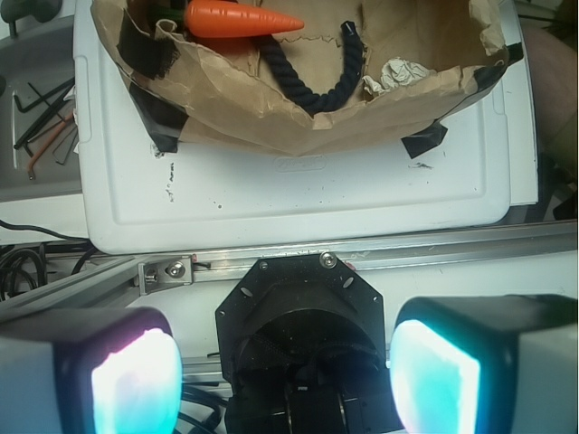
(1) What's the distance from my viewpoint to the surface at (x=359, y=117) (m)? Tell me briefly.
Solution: The surface at (x=359, y=117) sits about 0.176 metres away.
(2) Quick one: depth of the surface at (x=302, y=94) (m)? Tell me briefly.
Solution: It's about 0.278 metres away.
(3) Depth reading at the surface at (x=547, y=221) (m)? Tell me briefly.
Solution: Close to 0.293 metres.
